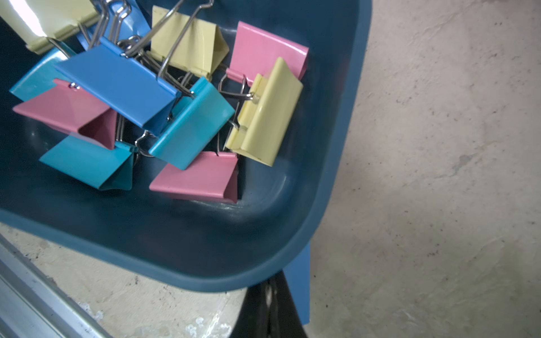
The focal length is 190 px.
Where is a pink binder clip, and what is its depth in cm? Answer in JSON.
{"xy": [258, 48], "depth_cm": 12.4}
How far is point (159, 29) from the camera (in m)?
0.12
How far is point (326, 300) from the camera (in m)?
0.13
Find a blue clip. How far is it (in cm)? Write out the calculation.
Location: (201, 114)
Edges: (161, 159), (219, 93)
Span in pixels = √((219 - 161)² + (159 - 93)²) = 88 px
Actual span ≈ 5.1 cm
Depth = focal length · actual span / span in pixels = 190 · 5.1 / 88 = 11.0 cm
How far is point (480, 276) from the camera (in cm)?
12.4
